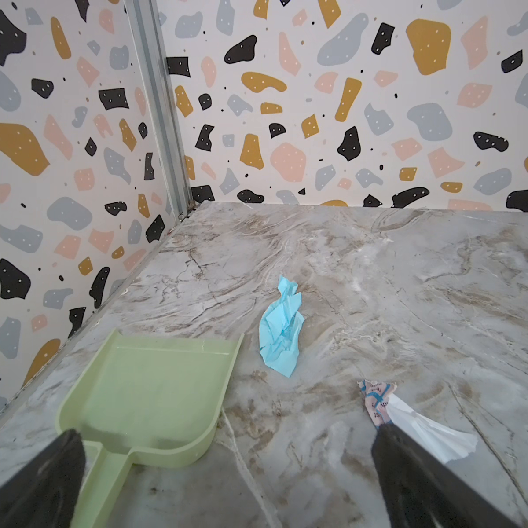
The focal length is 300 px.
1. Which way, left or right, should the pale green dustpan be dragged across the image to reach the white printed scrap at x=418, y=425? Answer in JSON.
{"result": "right"}
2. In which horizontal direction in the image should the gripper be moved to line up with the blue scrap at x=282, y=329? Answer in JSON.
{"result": "right"}
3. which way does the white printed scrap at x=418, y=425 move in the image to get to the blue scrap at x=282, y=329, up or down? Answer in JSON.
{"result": "up"}
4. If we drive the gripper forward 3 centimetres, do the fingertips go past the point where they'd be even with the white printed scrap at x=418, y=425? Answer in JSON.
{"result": false}
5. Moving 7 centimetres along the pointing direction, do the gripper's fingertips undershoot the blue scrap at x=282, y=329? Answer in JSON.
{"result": true}
